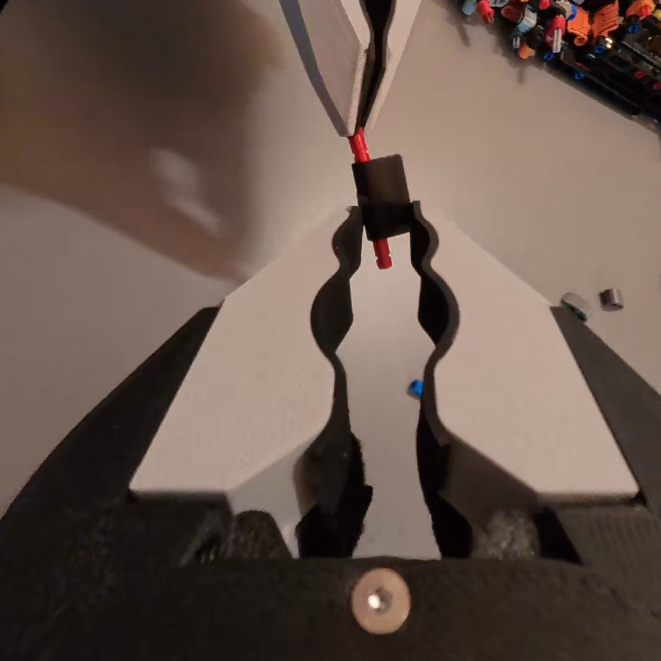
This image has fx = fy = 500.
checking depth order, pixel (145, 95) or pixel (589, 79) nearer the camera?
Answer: pixel (145, 95)
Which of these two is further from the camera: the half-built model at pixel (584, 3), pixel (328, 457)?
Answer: the half-built model at pixel (584, 3)
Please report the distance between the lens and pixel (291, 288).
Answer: 10.0cm
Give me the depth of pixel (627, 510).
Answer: 6.2cm
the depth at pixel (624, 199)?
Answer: 26.6cm
